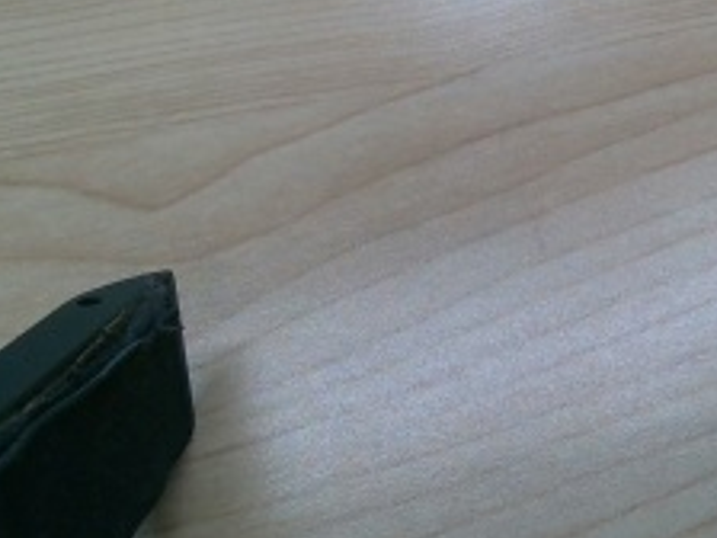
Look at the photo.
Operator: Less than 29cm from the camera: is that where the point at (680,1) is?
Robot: yes
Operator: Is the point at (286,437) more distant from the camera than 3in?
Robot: yes
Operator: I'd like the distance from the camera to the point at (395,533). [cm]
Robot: 9cm
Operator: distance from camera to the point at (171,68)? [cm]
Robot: 13cm
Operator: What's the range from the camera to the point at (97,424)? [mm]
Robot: 73mm
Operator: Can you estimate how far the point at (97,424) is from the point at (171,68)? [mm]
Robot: 77mm
